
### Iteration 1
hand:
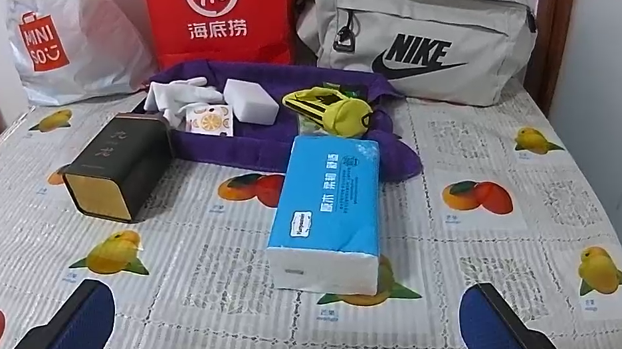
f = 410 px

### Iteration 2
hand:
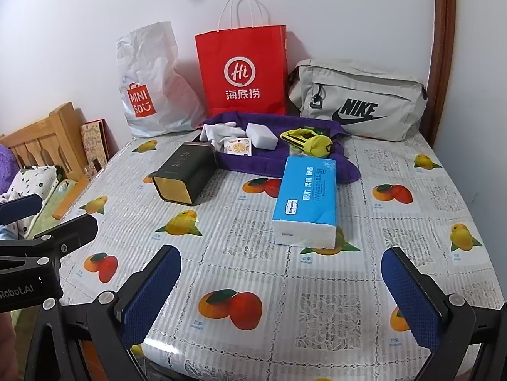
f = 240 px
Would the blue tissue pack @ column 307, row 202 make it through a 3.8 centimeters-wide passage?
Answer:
Nope.
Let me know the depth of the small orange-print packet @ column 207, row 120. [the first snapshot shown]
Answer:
Around 52.1 centimeters.
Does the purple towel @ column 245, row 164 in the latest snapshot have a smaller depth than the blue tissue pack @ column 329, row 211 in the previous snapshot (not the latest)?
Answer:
Nope.
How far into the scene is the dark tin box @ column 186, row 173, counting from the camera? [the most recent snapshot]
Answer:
Around 39.0 centimeters.
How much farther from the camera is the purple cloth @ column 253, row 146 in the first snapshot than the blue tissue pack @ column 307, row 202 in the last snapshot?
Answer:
13.2 centimeters.
